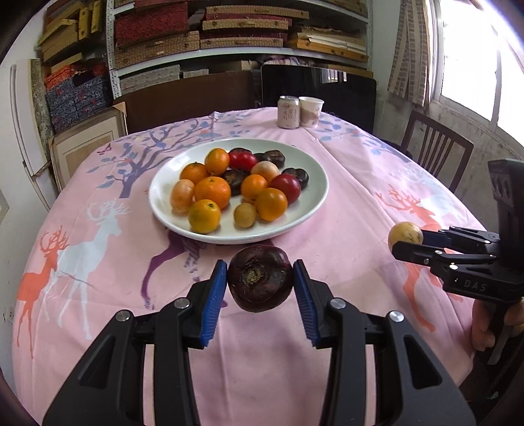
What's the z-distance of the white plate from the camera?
12.9 inches
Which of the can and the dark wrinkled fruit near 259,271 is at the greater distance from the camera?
The can
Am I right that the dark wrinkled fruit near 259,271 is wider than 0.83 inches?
Yes
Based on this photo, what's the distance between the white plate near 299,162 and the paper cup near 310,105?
10.9 inches
